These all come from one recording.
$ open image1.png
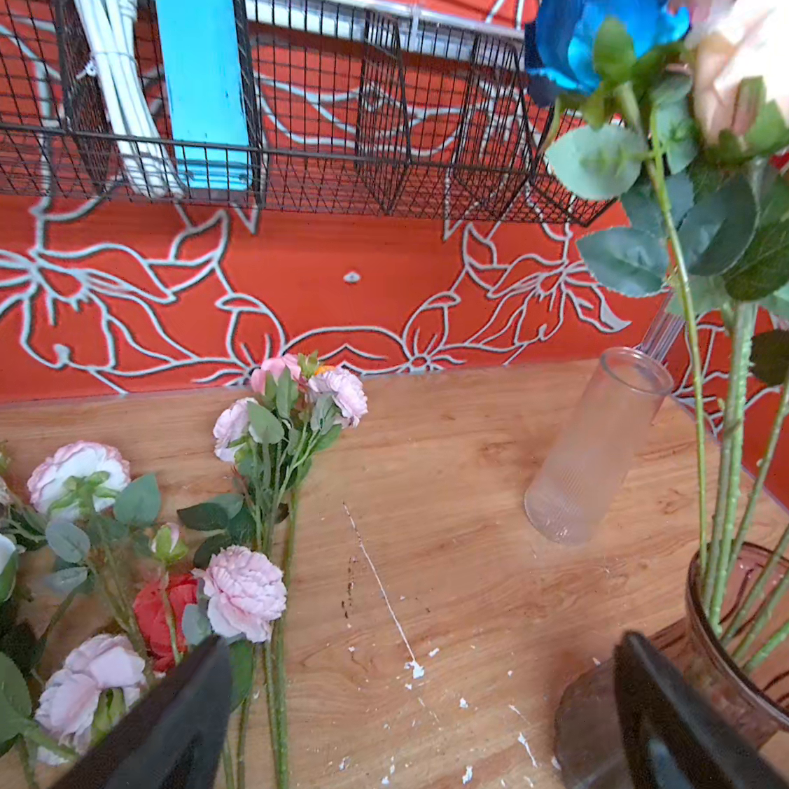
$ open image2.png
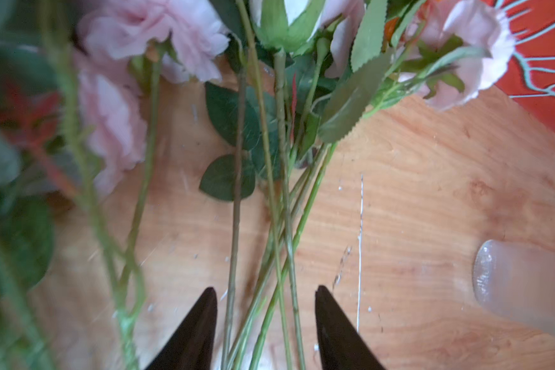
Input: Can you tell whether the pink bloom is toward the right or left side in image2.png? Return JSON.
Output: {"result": "left"}
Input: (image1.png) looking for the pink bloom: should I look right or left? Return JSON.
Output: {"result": "left"}
